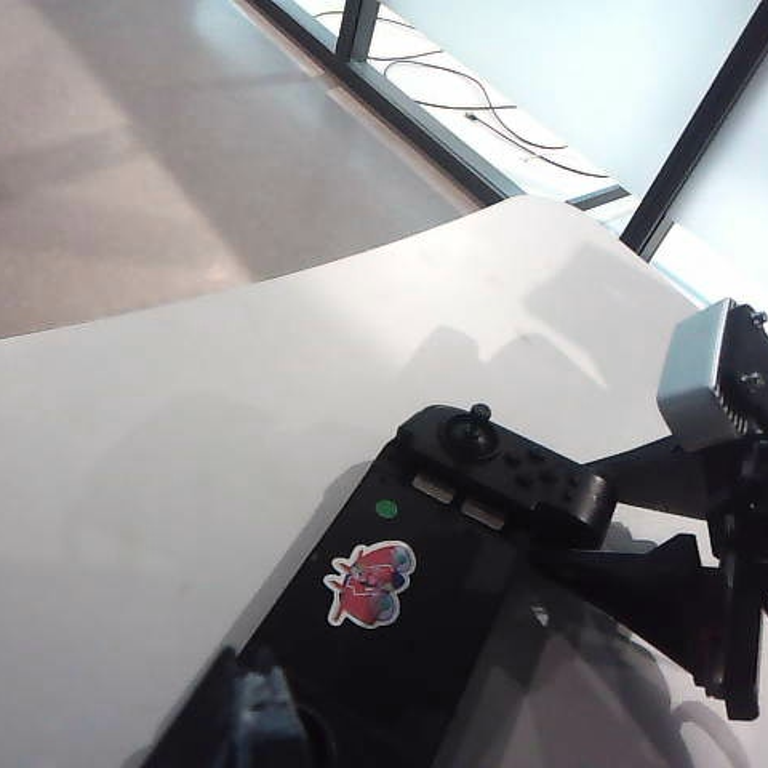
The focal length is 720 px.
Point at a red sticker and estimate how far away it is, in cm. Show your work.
Position in the image: (368, 580)
Opposite edges: (325, 584), (408, 584)
Size in the image = 408 - 325 = 83 px
Real size ~ 3.6 cm
Depth = focal length * real size / size in the image = 720 * 3.6 / 83 = 31.2 cm
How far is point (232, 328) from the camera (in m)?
0.429
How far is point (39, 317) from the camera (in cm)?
134.4
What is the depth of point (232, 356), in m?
0.414
